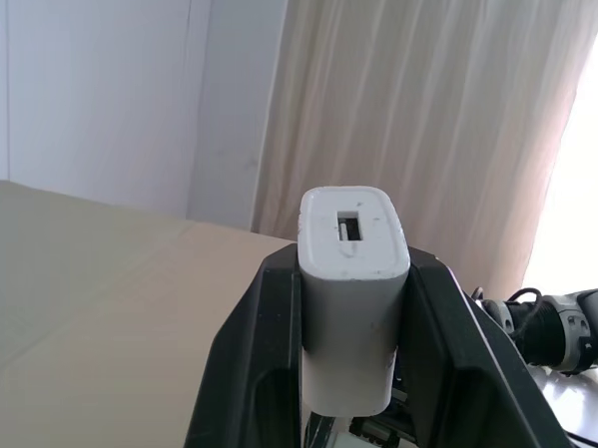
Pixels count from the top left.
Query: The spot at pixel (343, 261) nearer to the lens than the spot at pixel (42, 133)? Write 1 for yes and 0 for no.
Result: 1
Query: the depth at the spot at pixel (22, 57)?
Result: The camera is 78.6 centimetres from the spot at pixel (22, 57).
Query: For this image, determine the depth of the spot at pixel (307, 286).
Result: Close to 7.6 centimetres.
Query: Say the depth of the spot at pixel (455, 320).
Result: The depth is 6.5 centimetres.
